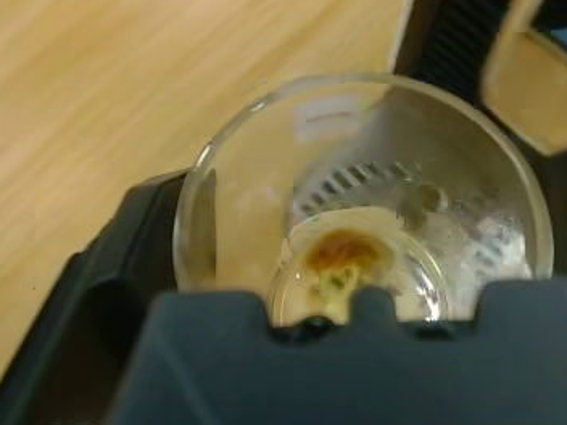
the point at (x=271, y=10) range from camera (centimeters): 22.8
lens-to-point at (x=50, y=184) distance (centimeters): 21.9
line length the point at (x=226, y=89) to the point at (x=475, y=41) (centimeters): 13.3
